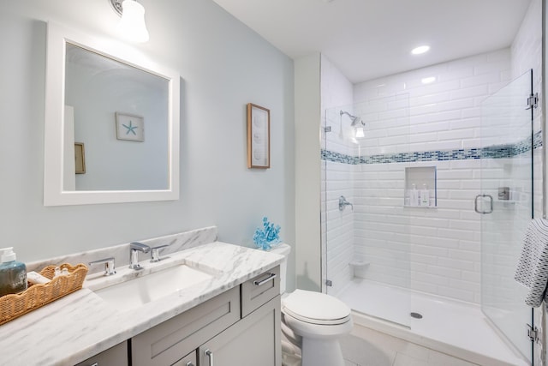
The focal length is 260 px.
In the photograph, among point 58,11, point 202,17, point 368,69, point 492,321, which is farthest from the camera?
point 368,69

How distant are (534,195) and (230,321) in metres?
2.05

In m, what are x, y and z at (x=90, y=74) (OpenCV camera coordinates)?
(-0.80, -0.47, 1.12)

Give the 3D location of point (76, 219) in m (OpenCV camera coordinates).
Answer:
(-0.83, 0.15, 1.08)

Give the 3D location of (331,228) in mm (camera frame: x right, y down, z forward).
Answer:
(573, 450, 2562)

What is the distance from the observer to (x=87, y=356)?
1.95 ft

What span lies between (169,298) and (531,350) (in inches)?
91.2

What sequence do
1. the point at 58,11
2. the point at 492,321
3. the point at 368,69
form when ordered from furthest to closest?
the point at 368,69 → the point at 492,321 → the point at 58,11

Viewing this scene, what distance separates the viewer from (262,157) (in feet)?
6.70

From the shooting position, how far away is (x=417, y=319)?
2.26m

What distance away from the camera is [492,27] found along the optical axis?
1985 mm

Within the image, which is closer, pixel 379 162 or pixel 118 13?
pixel 118 13

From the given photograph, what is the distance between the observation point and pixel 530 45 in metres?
1.77

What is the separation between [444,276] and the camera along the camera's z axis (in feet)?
8.62

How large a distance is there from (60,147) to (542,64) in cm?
259

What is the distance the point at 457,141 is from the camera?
8.42ft

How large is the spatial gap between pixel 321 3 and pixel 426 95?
1653 mm

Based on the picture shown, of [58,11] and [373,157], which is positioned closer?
[58,11]

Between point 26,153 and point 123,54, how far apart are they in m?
0.60

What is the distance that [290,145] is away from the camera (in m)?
2.44

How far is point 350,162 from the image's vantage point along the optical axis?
109 inches

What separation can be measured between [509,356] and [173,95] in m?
2.76
